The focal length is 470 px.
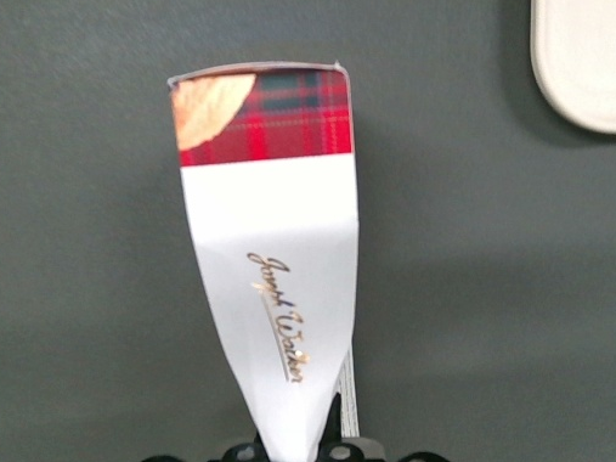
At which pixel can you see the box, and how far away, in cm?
(270, 240), 10.6 cm

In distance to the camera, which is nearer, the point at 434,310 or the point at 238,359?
the point at 238,359

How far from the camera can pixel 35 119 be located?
179mm

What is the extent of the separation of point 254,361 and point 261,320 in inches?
0.41

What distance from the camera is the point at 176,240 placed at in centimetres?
18.9

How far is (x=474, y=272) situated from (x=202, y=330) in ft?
0.38

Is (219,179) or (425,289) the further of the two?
(425,289)

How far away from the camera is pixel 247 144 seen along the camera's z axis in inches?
4.08

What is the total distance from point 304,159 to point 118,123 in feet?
0.34

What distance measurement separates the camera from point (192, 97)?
0.339ft

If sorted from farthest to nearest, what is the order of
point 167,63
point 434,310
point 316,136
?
point 434,310, point 167,63, point 316,136

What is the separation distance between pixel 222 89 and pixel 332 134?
25 mm

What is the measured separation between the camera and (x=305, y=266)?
10.7cm

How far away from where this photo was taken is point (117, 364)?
7.78 inches

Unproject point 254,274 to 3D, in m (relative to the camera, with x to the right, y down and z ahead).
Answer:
(-0.012, 0.010, 0.106)

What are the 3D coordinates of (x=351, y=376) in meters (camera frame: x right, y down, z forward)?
(0.019, 0.063, 0.201)

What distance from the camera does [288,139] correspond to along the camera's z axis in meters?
0.10

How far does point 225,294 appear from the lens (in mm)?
108
